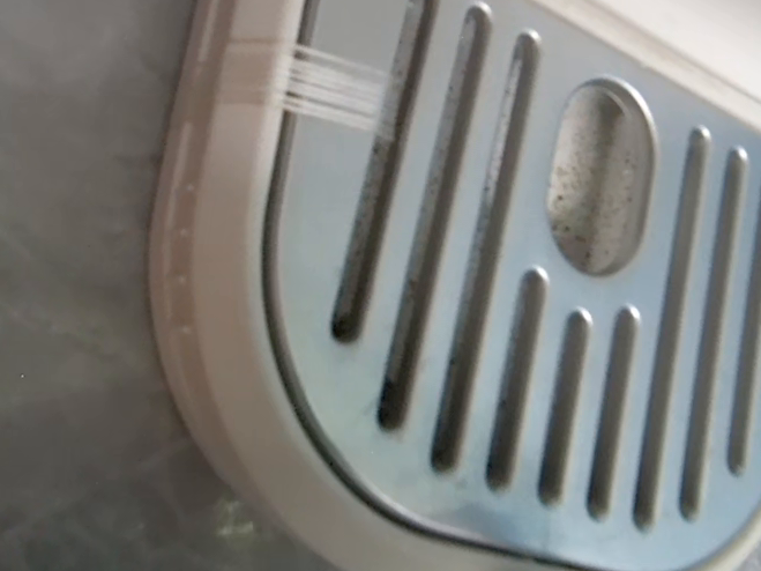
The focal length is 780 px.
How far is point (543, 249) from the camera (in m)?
0.115
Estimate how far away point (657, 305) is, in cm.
12.3
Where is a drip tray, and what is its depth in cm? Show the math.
Location: (547, 247)
Edges: (481, 545), (594, 38)
Apparent size = sqrt((594 - 481)**2 + (545 - 38)**2) = 519 px
True size ~ 7.2 cm
Distance from the camera = focal length * true size / apparent size = 780 * 7.2 / 519 = 10.8 cm
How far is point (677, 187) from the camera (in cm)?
12.7
